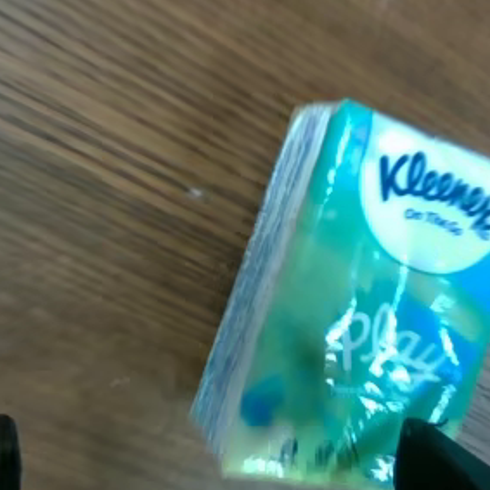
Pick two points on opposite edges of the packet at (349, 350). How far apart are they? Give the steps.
Physical size ≈ 6.9 cm
Edge pixels: (303, 484), (425, 134)
Apparent size = √((425 − 303)² + (484 − 134)²) = 371 px
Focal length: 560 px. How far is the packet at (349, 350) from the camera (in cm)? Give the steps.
Distance = focal length × physical size ÷ apparent size = 560 × 6.9 ÷ 371 = 10.4 cm
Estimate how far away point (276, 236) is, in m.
0.110
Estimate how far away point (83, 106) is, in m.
0.117
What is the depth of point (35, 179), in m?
0.118
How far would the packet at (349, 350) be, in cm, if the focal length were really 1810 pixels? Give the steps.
Distance = focal length × physical size ÷ apparent size = 1810 × 6.9 ÷ 371 = 33.7 cm
